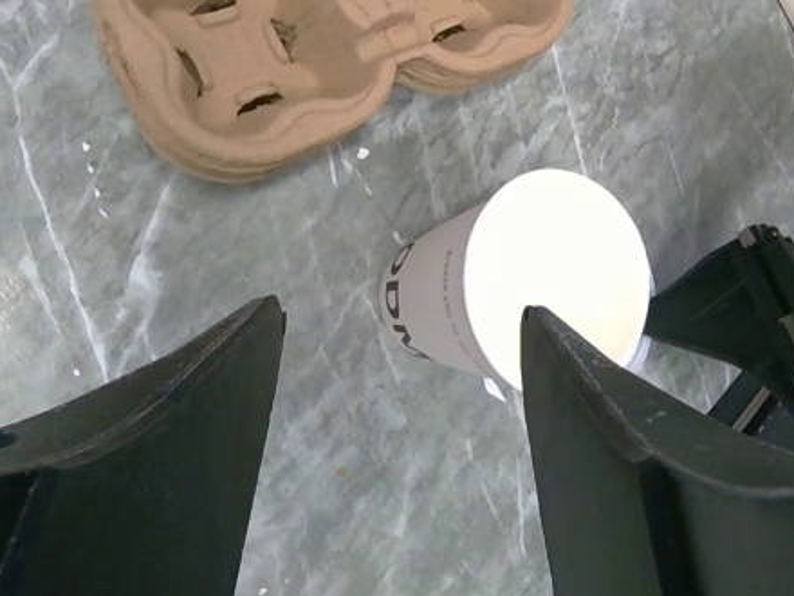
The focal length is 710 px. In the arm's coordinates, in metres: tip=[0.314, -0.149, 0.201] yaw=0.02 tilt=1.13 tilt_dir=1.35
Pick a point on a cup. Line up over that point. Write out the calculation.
Cup: pixel (520, 277)
Going straight down, the gripper lands at: (225, 345)
Error right in the image ≈ 0.088 m
Error up in the image ≈ 0.025 m
Image right, in the arm's axes = (cos(yaw), sin(yaw)) = (cos(0.02), sin(0.02)) = (1.000, 0.020)
Image up, in the arm's axes = (-sin(yaw), cos(yaw)) = (-0.020, 1.000)
Move = error right × image right + error up × image up = 0.088 × (1.000, 0.020) + 0.025 × (-0.020, 1.000) = (0.087, 0.027) m
Goal = tip + move = (0.314, -0.149) + (0.087, 0.027) = (0.401, -0.122) m
Length of the move = √(0.087² + 0.027²) = 0.091 m
Already lined up (within 0.02 m)? 0.091 ≥ 0.02, so no
